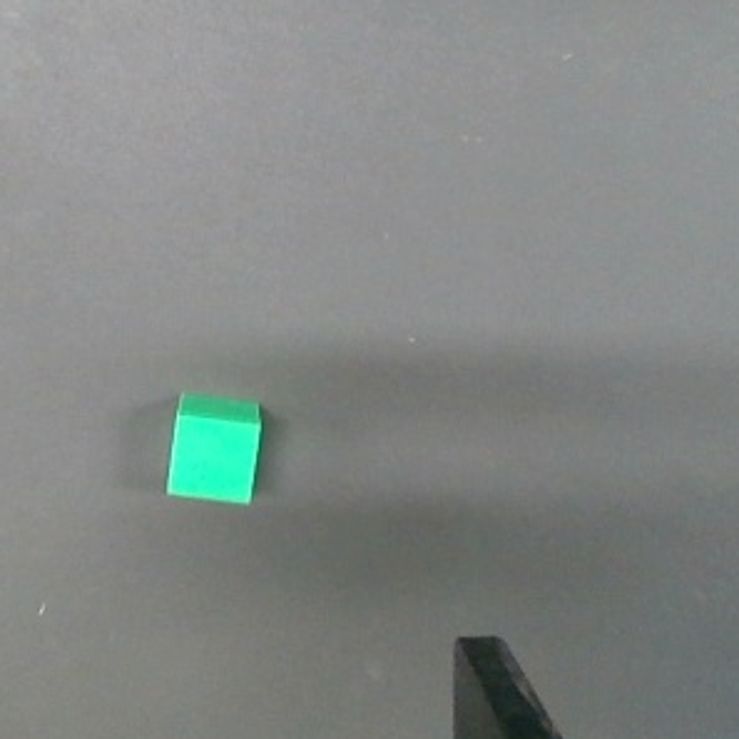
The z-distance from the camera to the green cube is 39.6 cm.
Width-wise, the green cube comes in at 3.5 cm.
